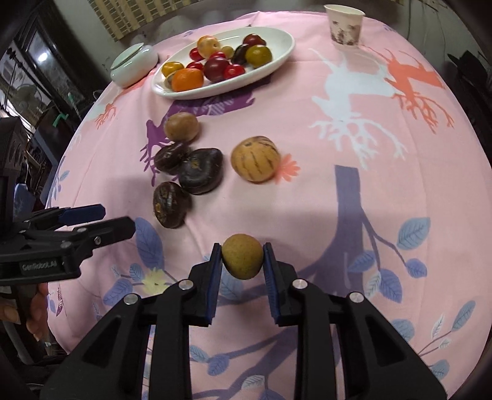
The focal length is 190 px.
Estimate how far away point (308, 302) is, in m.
0.065
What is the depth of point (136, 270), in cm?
17.3
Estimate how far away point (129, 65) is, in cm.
30.8
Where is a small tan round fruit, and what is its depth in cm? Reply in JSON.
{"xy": [242, 260], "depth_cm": 10.7}
